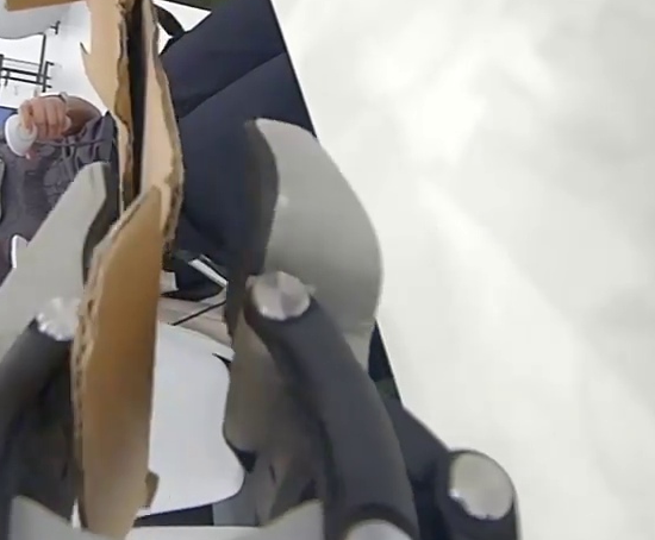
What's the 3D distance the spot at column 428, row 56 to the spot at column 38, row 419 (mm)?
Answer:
I get 341 millimetres.
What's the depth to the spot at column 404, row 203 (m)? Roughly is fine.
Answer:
Roughly 0.38 metres from the viewpoint.
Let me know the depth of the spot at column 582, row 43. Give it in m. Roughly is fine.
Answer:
The depth is 0.27 metres.
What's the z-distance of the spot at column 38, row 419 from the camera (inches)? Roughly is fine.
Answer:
It's about 3 inches away.
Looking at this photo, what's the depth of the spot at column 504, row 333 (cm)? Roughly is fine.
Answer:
That's 32 centimetres.
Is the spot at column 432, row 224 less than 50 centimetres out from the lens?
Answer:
Yes
